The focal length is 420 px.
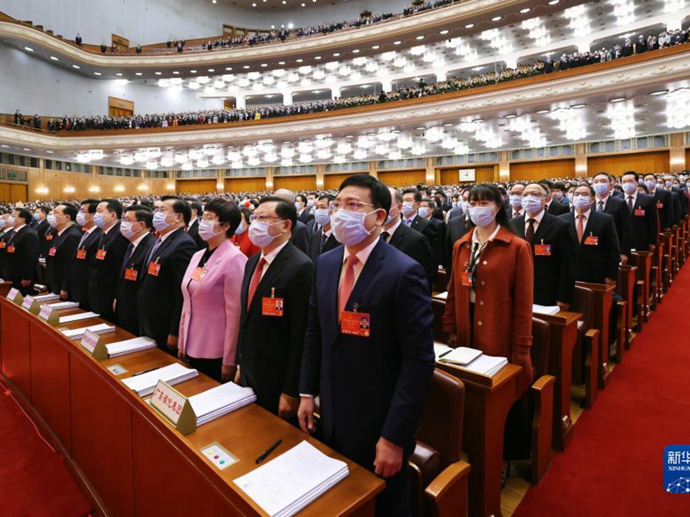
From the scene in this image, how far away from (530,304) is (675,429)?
1461 mm

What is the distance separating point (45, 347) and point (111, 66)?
25414mm

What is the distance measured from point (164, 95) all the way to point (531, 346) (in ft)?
102

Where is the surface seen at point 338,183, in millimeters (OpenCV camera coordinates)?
(-467, -4623, 25972)

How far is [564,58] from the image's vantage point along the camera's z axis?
14.4 metres

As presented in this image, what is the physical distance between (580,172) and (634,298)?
18.2 m

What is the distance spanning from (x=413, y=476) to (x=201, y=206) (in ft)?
15.3

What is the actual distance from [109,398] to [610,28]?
76.7ft

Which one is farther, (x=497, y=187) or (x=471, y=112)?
(x=471, y=112)

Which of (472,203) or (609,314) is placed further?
(609,314)

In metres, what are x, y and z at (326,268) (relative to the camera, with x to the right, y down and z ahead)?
(-0.08, 0.04, 1.64)

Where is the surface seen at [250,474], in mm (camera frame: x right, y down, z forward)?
(-284, 648, 1252)

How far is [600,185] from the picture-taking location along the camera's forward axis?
4739 millimetres

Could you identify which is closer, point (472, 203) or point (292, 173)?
point (472, 203)

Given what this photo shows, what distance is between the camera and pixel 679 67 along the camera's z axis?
11531 millimetres

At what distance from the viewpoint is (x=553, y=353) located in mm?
2628

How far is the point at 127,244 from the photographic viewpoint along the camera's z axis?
3.54m

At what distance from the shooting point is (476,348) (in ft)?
8.07

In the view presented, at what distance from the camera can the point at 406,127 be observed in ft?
56.2

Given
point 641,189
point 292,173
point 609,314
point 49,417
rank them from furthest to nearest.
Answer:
point 292,173 → point 641,189 → point 609,314 → point 49,417

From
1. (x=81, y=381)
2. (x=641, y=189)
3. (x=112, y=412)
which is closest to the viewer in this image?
(x=112, y=412)

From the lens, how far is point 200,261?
8.12ft

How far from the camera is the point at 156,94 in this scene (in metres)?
27.7
